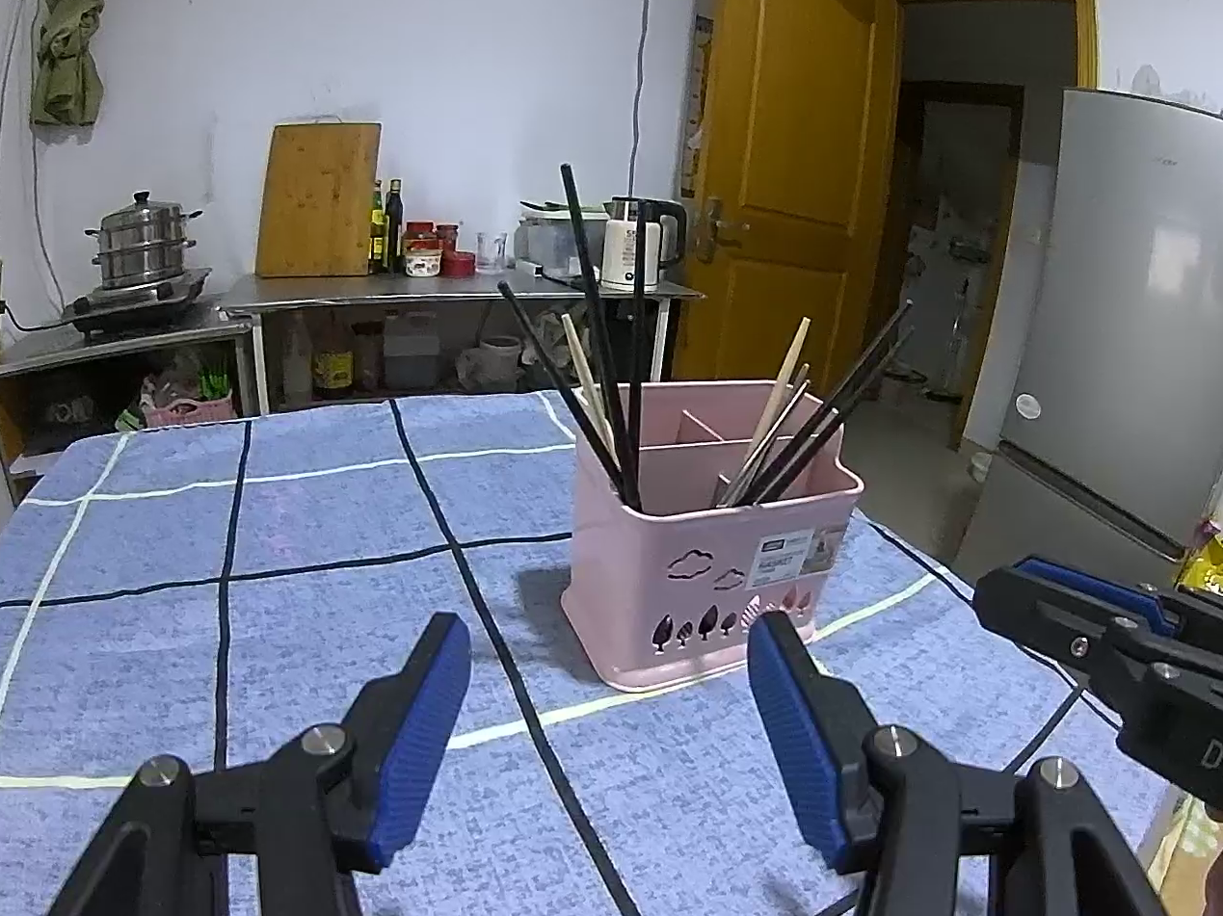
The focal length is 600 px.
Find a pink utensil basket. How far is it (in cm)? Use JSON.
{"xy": [664, 597], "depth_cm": 29.0}
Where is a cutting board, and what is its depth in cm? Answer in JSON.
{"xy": [322, 167], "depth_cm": 131.9}
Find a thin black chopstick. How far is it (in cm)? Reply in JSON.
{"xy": [622, 436], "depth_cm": 28.1}
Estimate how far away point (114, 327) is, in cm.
93.0
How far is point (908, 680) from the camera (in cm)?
31.9
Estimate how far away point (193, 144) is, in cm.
114.9
